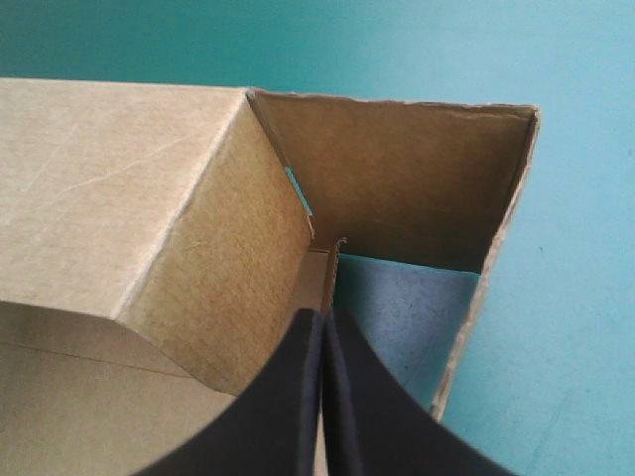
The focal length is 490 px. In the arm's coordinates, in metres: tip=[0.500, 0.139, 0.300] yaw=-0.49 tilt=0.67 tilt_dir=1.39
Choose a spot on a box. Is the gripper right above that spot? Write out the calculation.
Box: at (175, 217)
Spot straight below the gripper: (391, 351)
Offset right in the image ≈ -0.051 m
Offset up in the image ≈ 0.038 m
Image right, in the arm's axes = (cos(yaw), sin(yaw)) = (cos(-0.49), sin(-0.49)) = (0.882, -0.471)
Image up, in the arm's axes = (-sin(yaw), cos(yaw)) = (0.471, 0.882)
Move = offset right * image right + offset up * image up = -0.051 * (0.882, -0.471) + 0.038 * (0.471, 0.882) = (-0.027, 0.058) m
Target = tip + move = (0.500, 0.139) + (-0.027, 0.058) = (0.473, 0.197) m
Length of the move = sqrt((-0.027)^2 + 0.058^2) = 0.064 m
Lined up (within 0.02 m)? 0.064 >= 0.02, so no
